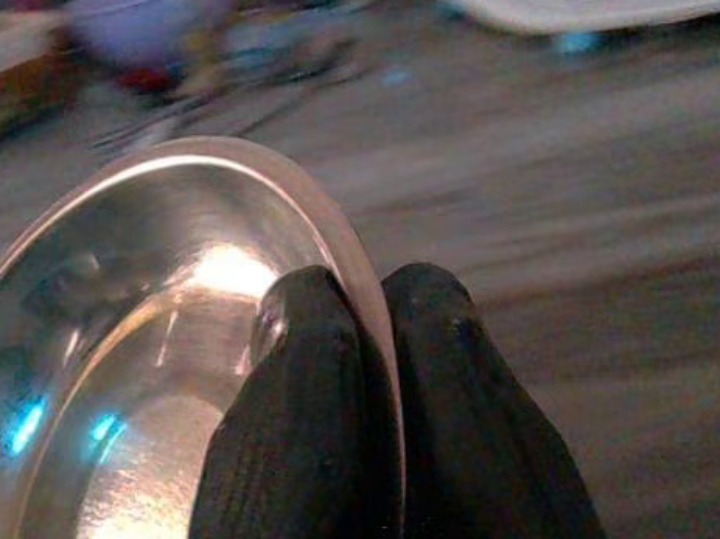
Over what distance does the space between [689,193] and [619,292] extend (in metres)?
0.058

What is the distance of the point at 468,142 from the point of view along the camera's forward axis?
28.5 cm

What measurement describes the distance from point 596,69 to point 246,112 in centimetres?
19.2

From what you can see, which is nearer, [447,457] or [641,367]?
[447,457]

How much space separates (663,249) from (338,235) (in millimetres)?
139

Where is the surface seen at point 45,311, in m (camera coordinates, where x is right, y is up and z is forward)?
(-0.081, -0.011, 0.158)

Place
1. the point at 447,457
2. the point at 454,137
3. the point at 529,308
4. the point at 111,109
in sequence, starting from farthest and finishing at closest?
the point at 111,109, the point at 454,137, the point at 529,308, the point at 447,457

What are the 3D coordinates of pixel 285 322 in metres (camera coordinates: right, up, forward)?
(-0.009, -0.007, 0.079)

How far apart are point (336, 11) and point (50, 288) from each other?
15.11 inches

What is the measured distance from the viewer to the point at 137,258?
0.511 ft

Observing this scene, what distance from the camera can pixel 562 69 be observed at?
327 millimetres

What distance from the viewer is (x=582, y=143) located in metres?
0.263

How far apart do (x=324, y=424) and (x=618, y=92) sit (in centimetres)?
27.7

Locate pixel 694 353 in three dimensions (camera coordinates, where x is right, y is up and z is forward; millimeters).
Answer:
(83, -21, 165)

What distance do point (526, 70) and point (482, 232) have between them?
14.9cm

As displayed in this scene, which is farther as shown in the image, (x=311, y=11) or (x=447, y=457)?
(x=311, y=11)

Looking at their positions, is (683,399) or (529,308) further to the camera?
(529,308)

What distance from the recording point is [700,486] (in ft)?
0.449

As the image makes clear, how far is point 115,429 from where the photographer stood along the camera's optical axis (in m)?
0.153

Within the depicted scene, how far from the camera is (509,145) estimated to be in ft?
0.900

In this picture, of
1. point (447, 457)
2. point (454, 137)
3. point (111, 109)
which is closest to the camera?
point (447, 457)

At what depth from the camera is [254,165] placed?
122 millimetres

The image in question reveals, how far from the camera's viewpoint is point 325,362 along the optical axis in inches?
2.72
